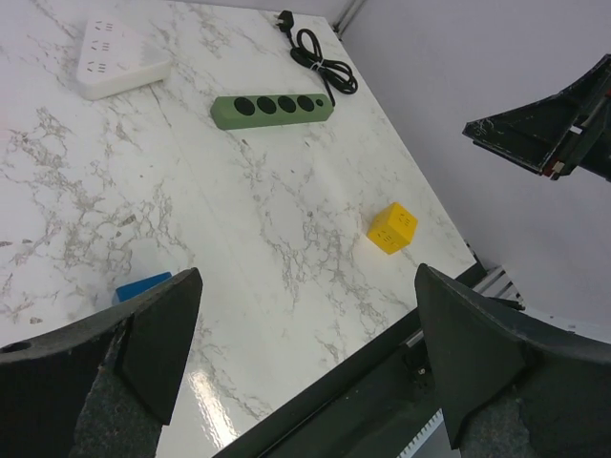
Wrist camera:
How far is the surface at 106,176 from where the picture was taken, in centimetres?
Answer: Around 49 cm.
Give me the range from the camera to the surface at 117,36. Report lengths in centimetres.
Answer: Around 54 cm.
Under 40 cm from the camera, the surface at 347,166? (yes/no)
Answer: No.
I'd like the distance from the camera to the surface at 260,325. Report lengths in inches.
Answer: Around 20 in.
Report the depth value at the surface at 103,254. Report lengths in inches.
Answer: Around 18 in.
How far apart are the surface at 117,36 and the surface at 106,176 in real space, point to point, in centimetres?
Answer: Around 22 cm.
